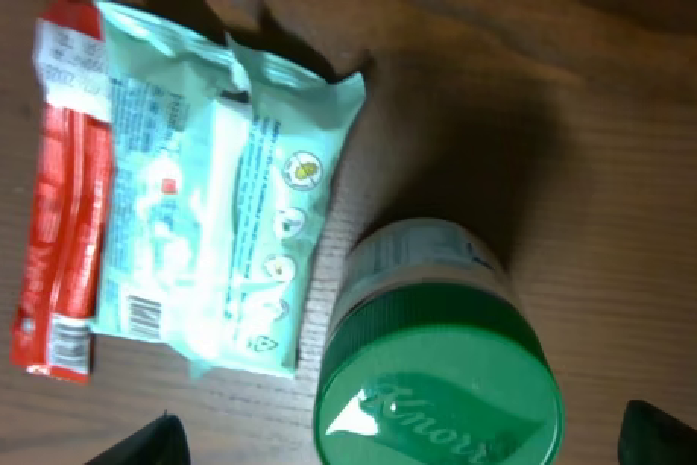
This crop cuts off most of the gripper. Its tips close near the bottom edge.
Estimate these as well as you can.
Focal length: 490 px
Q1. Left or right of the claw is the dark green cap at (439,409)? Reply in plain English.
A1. Compared with the jaws, the dark green cap at (439,409) is off to the right.

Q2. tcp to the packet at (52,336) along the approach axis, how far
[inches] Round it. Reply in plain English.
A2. Moving straight along its axis, the tool tip reaches the level of the packet at (52,336) after 4 inches.

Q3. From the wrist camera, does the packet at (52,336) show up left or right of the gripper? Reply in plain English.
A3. In the photo, the packet at (52,336) is found to the left of the gripper.

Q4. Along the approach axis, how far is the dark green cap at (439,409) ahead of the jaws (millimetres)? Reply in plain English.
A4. Measured along the approach axis, the fingertips are short of the dark green cap at (439,409) by 28 millimetres.

